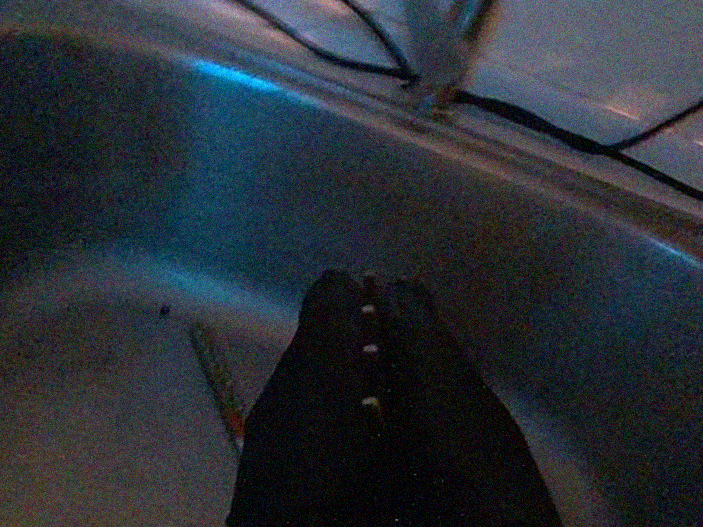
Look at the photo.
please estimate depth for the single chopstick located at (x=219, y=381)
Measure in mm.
318 mm, roughly.
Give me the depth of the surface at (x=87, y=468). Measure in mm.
I'd estimate 254 mm.
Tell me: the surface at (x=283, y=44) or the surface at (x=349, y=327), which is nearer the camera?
The surface at (x=349, y=327) is closer.
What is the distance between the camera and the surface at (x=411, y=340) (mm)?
It's about 75 mm away.
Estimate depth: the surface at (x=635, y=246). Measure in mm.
I'd say 307 mm.
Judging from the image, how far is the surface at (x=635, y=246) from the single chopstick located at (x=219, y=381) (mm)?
Around 262 mm, point to point.
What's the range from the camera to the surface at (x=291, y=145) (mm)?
Its depth is about 302 mm.
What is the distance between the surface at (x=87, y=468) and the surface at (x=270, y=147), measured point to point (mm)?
198 mm
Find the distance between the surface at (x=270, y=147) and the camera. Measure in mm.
That's 303 mm.
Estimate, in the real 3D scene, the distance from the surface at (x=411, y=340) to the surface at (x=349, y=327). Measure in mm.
Best guess: 9 mm.
